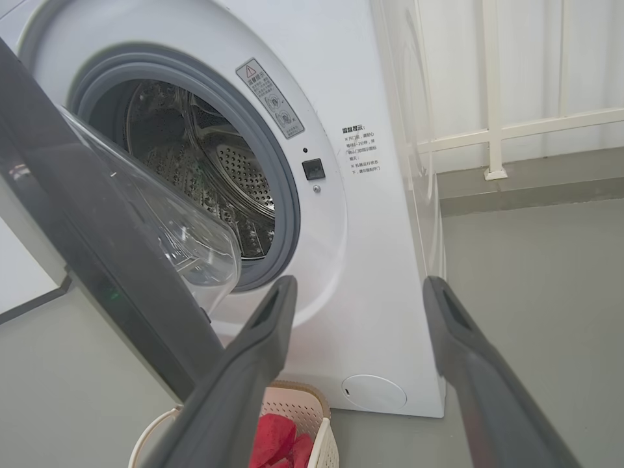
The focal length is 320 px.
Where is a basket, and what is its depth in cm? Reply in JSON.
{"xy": [294, 400], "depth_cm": 48.0}
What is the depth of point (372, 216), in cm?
32.7
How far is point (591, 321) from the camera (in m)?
0.598
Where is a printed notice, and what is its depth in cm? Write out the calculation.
Location: (250, 72)
Endpoints: (245, 64), (298, 133)
Size in the image = √((298 − 245)² + (133 − 64)²) = 87 px
True size ≈ 8.0 cm
Distance = focal length × true size / size in the image = 320 × 8.0 / 87 = 29.4 cm
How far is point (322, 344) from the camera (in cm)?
45.3
